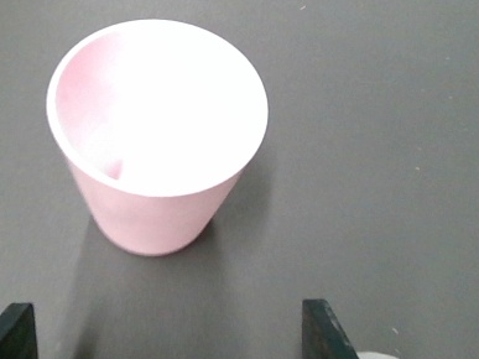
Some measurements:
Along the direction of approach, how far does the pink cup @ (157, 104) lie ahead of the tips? Approx. 5 centimetres
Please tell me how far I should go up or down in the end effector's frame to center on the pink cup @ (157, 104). Up 8 centimetres
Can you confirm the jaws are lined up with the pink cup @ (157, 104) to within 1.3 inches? Nope
